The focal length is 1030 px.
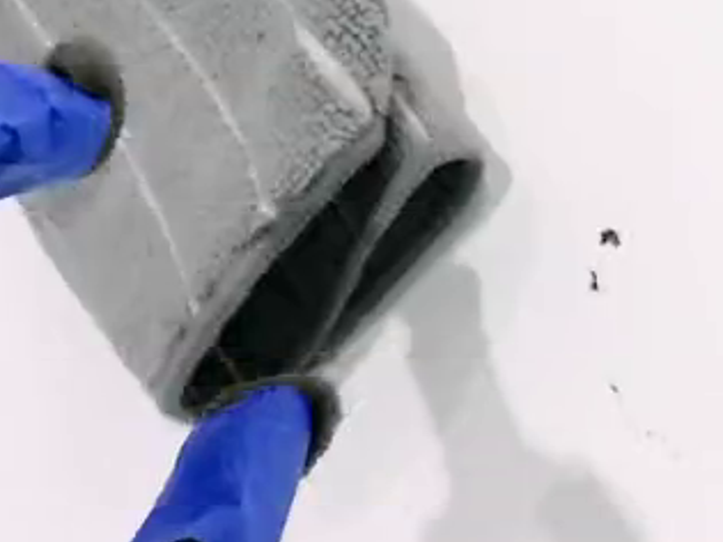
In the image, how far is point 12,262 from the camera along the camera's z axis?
282 millimetres

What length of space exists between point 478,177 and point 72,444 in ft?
0.436

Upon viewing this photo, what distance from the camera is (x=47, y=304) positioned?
0.274 meters

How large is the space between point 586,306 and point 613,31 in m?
0.050

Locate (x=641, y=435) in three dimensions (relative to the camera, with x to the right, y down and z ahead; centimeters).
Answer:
(5.0, 2.9, 18.4)

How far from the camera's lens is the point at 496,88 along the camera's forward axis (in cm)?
19.9

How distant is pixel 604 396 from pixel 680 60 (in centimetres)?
6.1

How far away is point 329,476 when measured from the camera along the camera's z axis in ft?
0.727

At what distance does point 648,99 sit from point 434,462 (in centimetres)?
8.1

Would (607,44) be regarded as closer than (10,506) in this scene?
Yes

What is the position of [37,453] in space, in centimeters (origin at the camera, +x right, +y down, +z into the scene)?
(-8.5, 4.8, 27.5)

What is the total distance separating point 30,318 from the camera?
277 millimetres

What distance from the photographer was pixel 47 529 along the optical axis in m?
0.271

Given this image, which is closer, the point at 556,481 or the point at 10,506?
the point at 556,481

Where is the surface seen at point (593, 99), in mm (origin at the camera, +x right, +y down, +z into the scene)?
(42, -31, 189)

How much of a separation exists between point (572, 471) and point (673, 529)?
20 mm

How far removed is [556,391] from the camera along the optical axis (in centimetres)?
19.3

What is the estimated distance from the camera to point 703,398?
178mm

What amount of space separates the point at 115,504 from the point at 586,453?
0.125 meters

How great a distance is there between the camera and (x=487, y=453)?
0.201 meters
